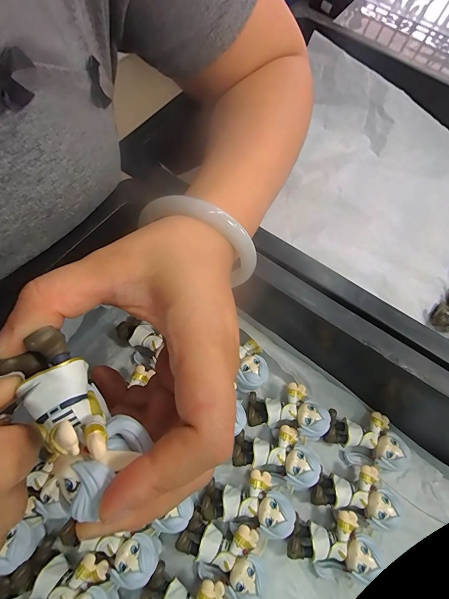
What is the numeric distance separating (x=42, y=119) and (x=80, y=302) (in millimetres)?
113

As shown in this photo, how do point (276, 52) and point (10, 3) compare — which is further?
point (276, 52)

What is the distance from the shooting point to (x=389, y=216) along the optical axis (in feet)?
0.99

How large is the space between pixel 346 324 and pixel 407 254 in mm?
148

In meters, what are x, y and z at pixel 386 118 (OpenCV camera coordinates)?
(0.182, -0.202, 0.337)

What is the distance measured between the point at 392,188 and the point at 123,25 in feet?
0.92

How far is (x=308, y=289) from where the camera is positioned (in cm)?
20.5

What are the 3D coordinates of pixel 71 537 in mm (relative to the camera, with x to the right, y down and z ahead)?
(-98, 152, 192)

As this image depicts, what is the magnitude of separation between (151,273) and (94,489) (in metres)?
0.07

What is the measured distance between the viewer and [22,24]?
13.1 centimetres

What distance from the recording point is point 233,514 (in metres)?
0.20

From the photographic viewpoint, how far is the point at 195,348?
0.10 meters

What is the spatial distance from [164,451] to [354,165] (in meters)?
0.34

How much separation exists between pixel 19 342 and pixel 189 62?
211 mm

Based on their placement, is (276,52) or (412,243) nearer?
(276,52)

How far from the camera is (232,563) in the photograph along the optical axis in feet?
0.62

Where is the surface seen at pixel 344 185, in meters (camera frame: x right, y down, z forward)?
(0.122, -0.115, 0.306)

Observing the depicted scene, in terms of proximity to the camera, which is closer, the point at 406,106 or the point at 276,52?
the point at 276,52

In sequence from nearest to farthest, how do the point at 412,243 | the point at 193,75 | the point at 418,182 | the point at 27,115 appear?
1. the point at 27,115
2. the point at 193,75
3. the point at 412,243
4. the point at 418,182

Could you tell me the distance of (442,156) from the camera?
337 millimetres

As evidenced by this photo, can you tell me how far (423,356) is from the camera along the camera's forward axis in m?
0.19

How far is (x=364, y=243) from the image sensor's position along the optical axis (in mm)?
286

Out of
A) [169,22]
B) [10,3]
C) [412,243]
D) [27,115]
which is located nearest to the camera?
[10,3]
